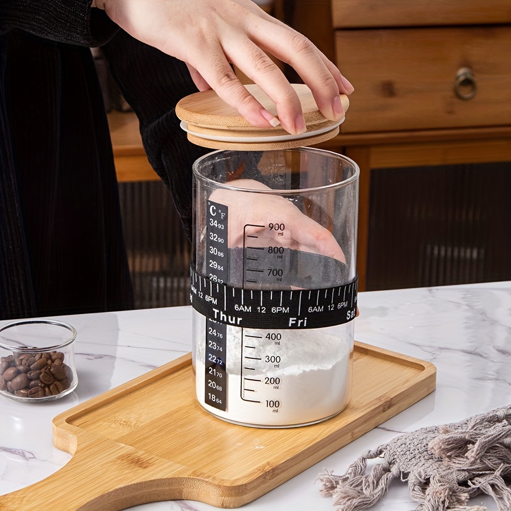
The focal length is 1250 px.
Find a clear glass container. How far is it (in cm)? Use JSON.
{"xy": [275, 284], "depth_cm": 76.1}
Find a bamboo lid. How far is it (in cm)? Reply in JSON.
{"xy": [240, 133], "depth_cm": 72.0}
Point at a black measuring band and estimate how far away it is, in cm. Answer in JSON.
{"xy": [272, 305], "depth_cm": 75.1}
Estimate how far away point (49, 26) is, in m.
0.861
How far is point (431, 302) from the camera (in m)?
0.973
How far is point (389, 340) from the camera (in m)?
0.911
